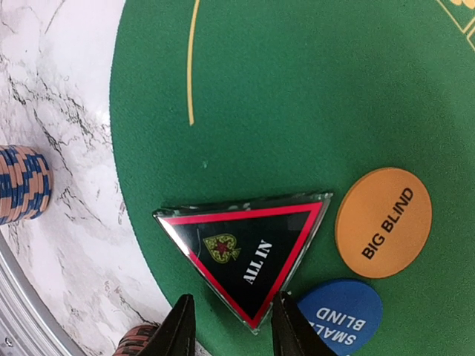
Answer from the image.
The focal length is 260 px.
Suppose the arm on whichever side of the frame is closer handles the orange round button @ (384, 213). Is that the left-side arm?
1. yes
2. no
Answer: 2
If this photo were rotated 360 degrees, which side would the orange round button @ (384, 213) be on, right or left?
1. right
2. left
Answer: 1
